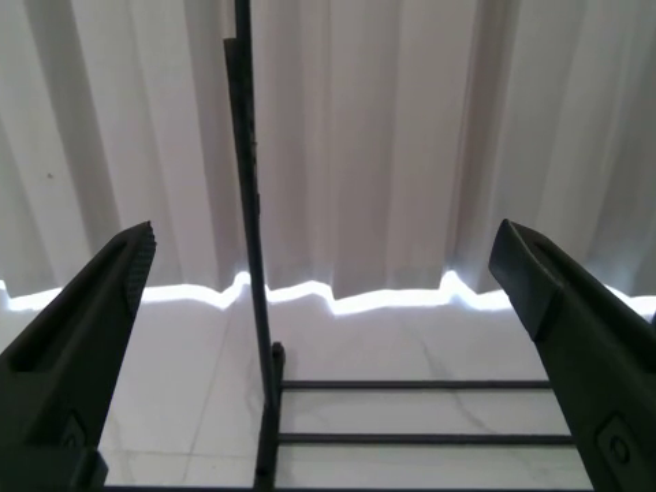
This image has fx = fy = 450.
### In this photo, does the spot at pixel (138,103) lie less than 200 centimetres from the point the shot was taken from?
Yes

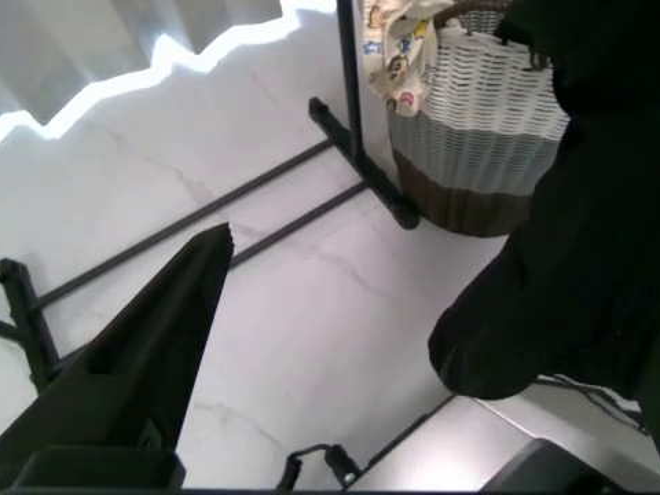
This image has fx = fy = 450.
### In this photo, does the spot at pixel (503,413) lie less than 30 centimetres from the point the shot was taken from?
No

